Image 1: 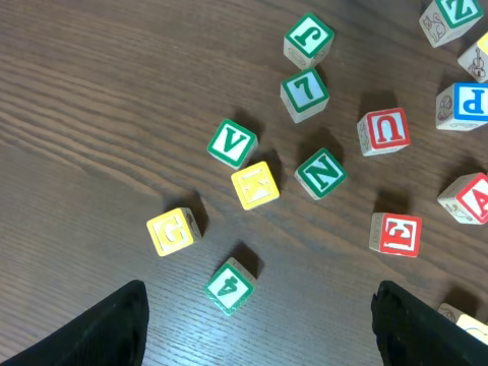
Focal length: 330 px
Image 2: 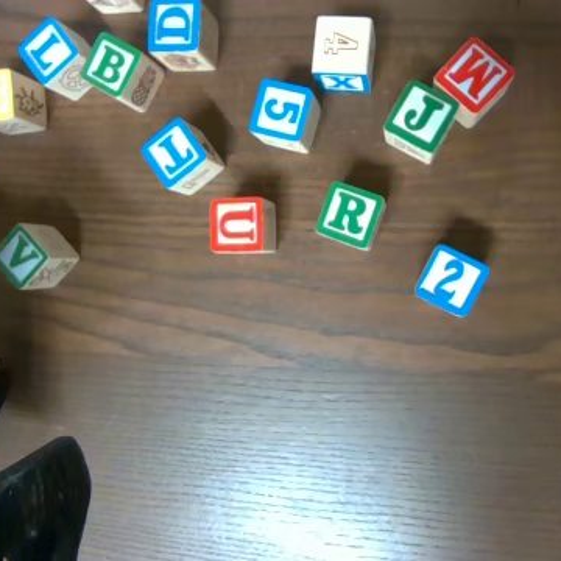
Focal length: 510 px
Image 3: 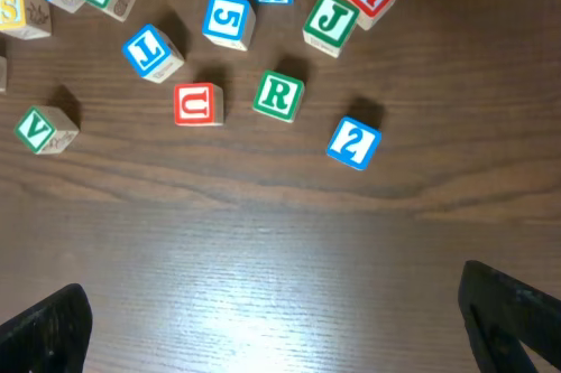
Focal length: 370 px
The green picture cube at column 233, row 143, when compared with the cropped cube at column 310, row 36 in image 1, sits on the left.
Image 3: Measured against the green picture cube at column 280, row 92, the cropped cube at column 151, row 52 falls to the left in the image.
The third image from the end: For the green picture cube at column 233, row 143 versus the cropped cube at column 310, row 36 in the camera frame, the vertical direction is down.
